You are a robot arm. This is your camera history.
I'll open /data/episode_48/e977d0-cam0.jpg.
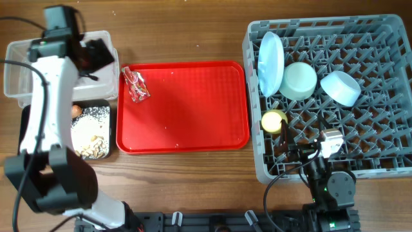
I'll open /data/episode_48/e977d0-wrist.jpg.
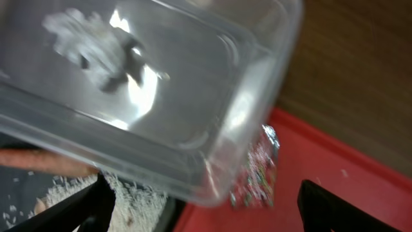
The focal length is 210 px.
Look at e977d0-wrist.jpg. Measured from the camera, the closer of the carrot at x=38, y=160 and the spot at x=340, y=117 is the carrot at x=38, y=160.
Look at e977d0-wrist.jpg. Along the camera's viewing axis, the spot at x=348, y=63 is 28 centimeters out.
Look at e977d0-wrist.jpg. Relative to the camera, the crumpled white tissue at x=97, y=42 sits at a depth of 25 centimeters.
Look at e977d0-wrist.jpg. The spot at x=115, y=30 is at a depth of 25 centimeters.
